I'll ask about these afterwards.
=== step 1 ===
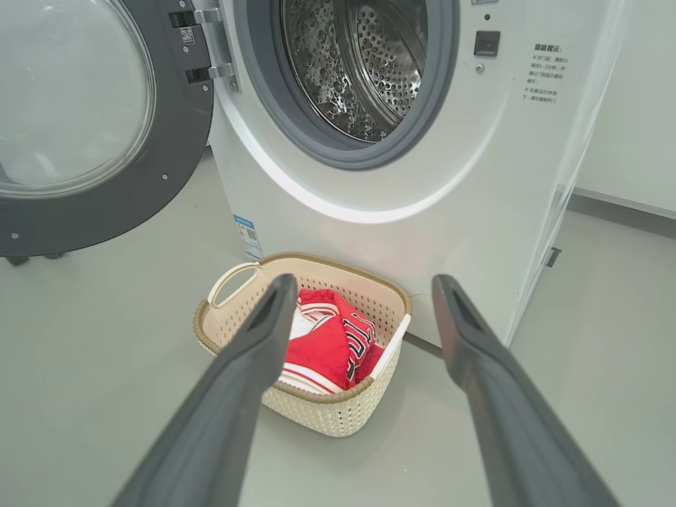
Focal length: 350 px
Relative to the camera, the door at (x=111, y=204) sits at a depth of 504 mm.
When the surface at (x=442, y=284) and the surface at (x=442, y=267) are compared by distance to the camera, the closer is the surface at (x=442, y=284).
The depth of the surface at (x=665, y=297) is 652 mm.
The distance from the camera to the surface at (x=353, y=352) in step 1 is 477 mm.
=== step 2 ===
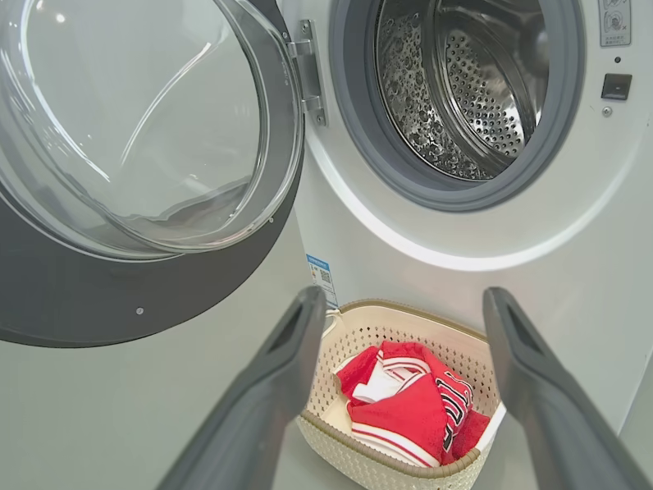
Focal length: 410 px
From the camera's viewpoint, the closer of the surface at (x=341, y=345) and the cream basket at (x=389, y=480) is the cream basket at (x=389, y=480).
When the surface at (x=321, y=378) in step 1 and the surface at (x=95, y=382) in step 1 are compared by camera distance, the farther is the surface at (x=95, y=382) in step 1.
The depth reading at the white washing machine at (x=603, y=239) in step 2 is 372 mm.
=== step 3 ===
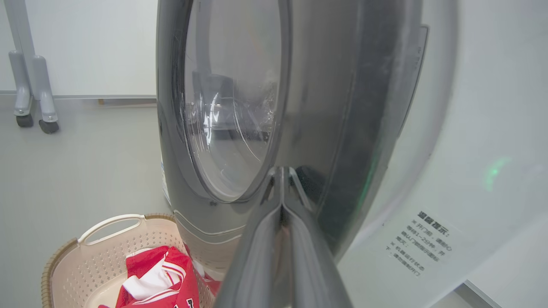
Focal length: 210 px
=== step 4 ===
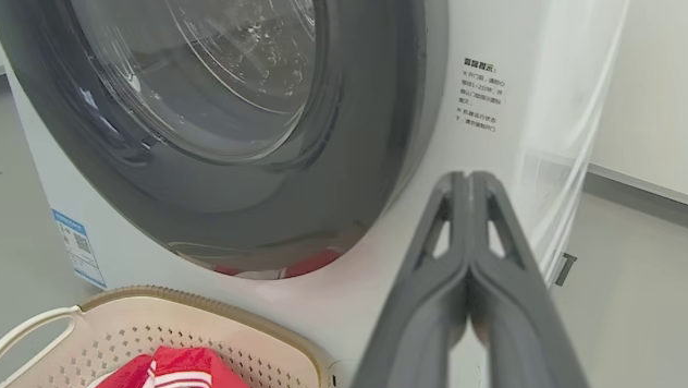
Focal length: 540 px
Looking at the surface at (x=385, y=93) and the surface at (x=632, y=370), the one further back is the surface at (x=632, y=370).
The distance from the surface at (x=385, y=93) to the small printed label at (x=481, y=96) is 62 mm.
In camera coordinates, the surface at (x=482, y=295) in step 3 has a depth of 625 mm.
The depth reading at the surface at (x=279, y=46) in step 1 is 548 mm.
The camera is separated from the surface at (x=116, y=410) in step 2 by 705 mm.
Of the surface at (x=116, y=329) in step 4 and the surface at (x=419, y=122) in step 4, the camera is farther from the surface at (x=116, y=329) in step 4.
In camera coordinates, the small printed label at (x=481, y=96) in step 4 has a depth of 335 mm.
